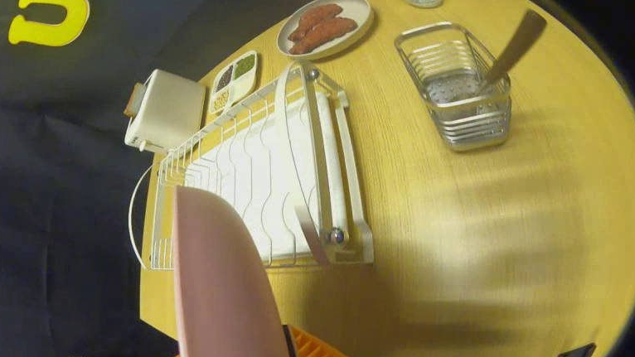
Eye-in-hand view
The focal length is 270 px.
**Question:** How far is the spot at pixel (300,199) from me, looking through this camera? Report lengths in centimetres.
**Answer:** approximately 19.6 centimetres

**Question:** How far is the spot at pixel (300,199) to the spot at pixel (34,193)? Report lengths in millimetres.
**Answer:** approximately 1098 millimetres

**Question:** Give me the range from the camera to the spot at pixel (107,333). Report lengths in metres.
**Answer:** approximately 0.646 metres

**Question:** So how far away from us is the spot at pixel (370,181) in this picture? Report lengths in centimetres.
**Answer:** approximately 30.7 centimetres

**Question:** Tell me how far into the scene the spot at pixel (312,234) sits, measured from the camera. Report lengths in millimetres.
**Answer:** approximately 197 millimetres

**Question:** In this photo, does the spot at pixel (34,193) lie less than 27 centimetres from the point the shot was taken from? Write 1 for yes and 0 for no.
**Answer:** 0

